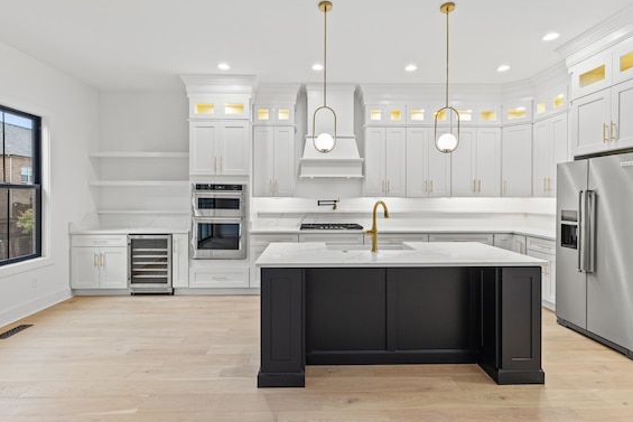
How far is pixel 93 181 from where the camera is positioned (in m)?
5.62

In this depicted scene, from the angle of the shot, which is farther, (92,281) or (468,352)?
(92,281)

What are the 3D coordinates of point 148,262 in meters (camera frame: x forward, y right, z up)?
(5.36, -2.23, -0.68)

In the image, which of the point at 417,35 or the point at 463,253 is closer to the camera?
the point at 463,253

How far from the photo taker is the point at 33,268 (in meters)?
4.52

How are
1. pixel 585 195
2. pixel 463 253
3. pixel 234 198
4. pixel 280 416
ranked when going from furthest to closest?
pixel 234 198, pixel 585 195, pixel 463 253, pixel 280 416

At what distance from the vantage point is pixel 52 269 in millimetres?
4884

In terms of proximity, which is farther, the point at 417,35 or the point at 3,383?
the point at 417,35

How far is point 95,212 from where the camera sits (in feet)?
18.9

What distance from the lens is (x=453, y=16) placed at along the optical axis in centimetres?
341

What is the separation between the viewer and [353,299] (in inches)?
123

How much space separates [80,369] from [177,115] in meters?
3.88

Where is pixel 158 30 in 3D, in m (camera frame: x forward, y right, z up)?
(3.72, -1.48, 1.69)

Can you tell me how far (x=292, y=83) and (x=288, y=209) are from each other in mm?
1797

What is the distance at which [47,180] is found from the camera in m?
4.74

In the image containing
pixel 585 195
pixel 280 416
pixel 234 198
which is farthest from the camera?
pixel 234 198

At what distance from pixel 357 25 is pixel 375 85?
1996mm

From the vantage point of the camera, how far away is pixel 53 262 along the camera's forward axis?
16.1 feet

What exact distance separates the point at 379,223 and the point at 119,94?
4.28 meters

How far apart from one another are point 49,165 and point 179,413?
3.72m

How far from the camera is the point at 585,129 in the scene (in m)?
3.91

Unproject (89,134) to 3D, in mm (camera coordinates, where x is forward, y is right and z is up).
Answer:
(5615, -3195, 1073)

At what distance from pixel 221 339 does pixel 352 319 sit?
134 cm
